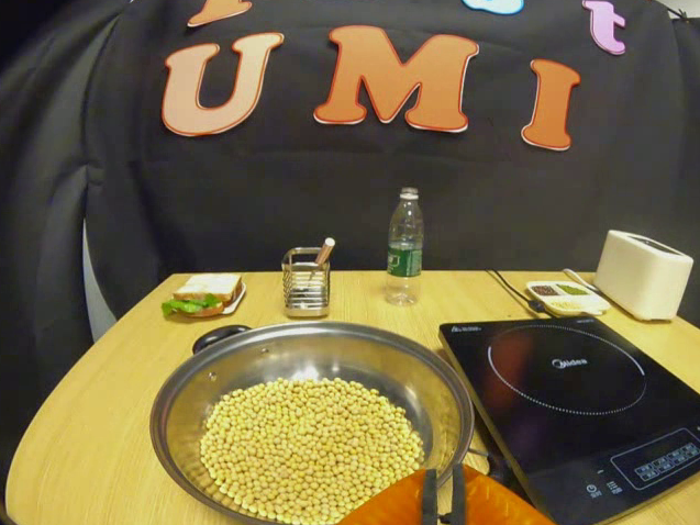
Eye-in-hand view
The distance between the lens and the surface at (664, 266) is 452 mm.
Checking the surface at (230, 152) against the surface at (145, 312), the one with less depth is the surface at (145, 312).
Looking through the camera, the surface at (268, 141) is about 801 mm away.
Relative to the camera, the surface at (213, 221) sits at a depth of 882 mm.
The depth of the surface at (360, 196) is 860 mm.
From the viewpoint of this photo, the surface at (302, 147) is 811 mm away.
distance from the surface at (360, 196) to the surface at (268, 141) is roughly 282 mm
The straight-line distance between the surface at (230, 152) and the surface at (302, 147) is 185 mm.
